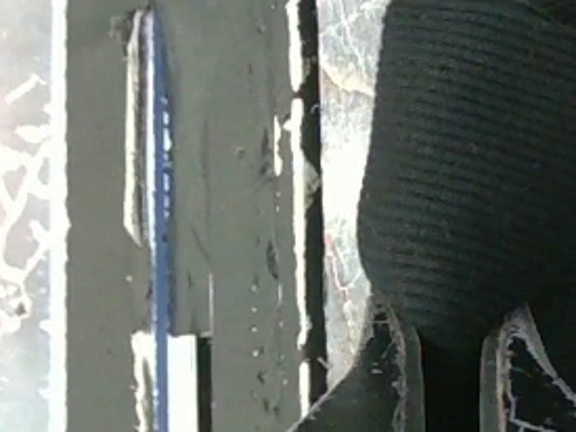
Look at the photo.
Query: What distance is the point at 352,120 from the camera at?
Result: roughly 21.9 cm
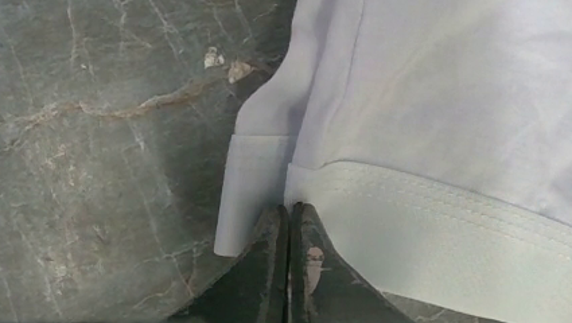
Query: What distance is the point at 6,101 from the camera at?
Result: roughly 14.2 cm
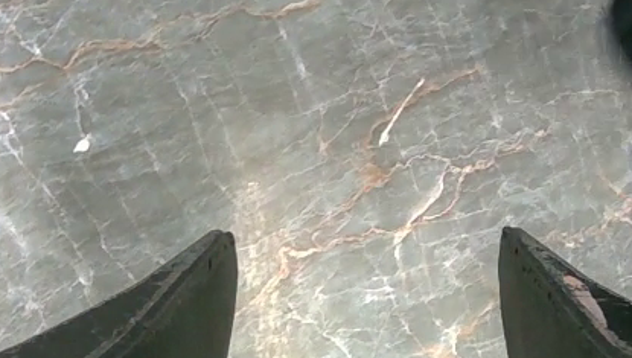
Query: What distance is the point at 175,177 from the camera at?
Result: roughly 23.3 cm
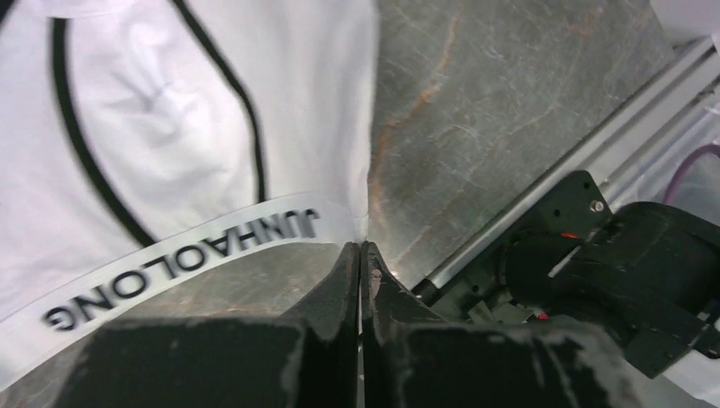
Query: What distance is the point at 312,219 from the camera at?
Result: roughly 26.7 cm
